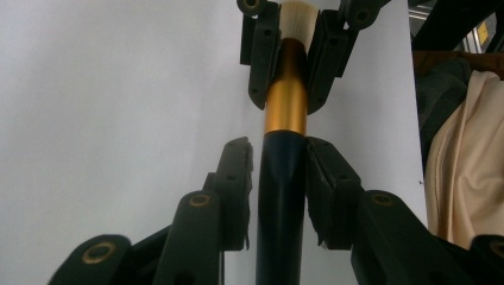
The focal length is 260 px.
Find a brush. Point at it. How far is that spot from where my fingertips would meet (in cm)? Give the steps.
Where the fingertips would meet: pixel (274, 159), depth ≈ 11.4 cm
Brush: pixel (284, 145), depth ≈ 8.5 cm
Ahead = object depth - fingertip depth = 8.5 - 11.4 = -2.9 cm
Right of the fingertips ≈ 0.1 cm
Down from the fingertips ≈ -0.7 cm
Straight-line distance = √(ahead² + right² + down²) = √((-2.9)² + 0.1² + (-0.7)²) = 3.0 cm
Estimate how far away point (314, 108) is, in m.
0.116
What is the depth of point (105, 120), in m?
0.147
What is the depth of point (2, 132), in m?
0.137
